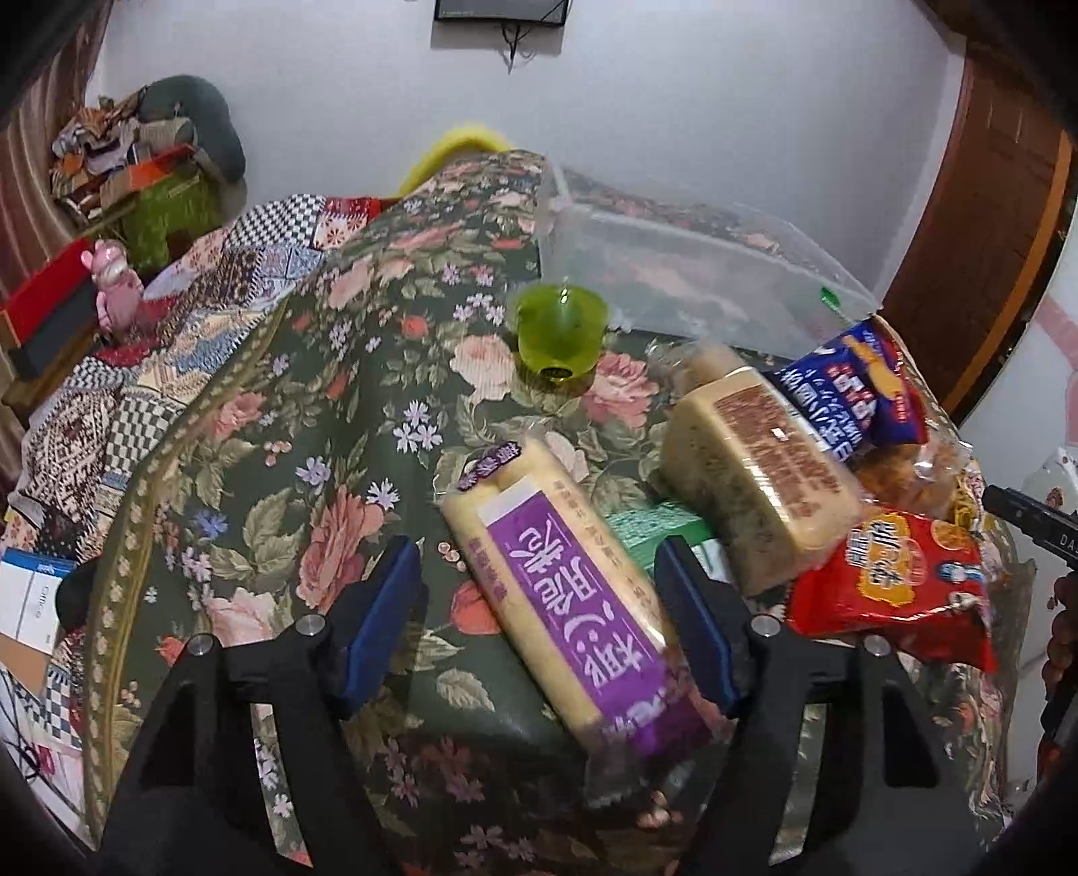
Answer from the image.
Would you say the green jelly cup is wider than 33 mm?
Yep.
